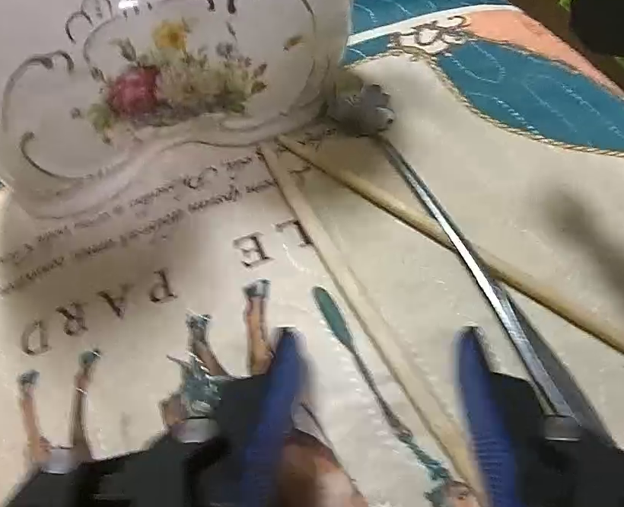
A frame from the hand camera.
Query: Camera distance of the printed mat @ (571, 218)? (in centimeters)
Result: 14.8 centimeters
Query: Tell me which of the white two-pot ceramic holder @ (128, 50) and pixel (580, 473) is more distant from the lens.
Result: The white two-pot ceramic holder @ (128, 50)
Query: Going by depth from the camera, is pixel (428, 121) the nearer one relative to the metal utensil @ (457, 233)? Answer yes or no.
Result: No
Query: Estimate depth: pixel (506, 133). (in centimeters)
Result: 17.8 centimeters
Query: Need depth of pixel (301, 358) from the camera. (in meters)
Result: 0.131 meters
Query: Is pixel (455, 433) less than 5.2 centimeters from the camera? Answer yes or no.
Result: No
